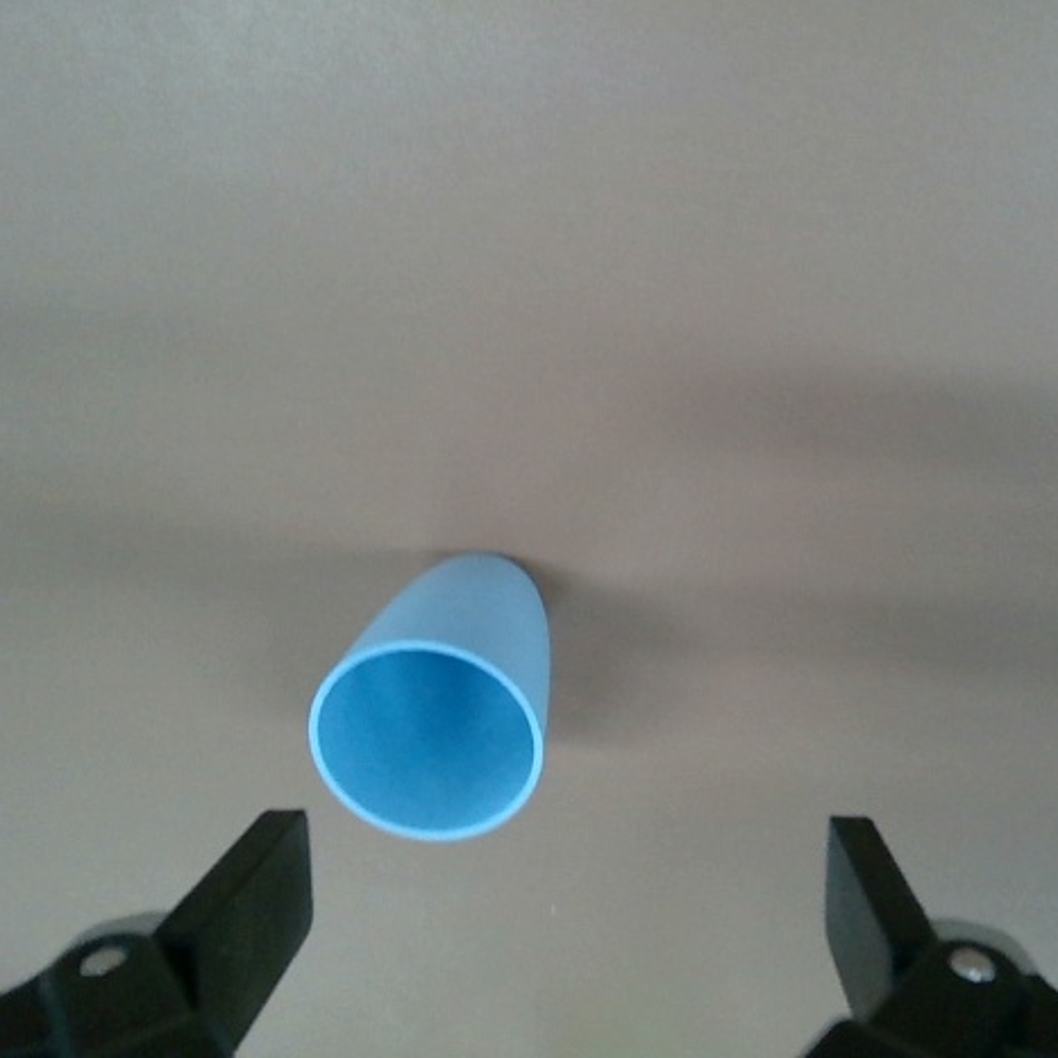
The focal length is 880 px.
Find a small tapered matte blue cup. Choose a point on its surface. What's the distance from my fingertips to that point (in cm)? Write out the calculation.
Where the fingertips would meet: pixel (576, 836), depth ≈ 16.4 cm
Small tapered matte blue cup: pixel (430, 718), depth ≈ 35.6 cm
Ahead = object depth − fingertip depth = 35.6 − 16.4 = 19.2 cm
Right of the fingertips ≈ -7.2 cm
Down from the fingertips ≈ 2.2 cm
Total distance = √(ahead² + right² + down²) = √(19.2² + (-7.2)² + 2.2²) = 20.6 cm
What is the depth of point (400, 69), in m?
0.315
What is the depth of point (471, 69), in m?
0.315
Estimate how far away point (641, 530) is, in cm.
37.6
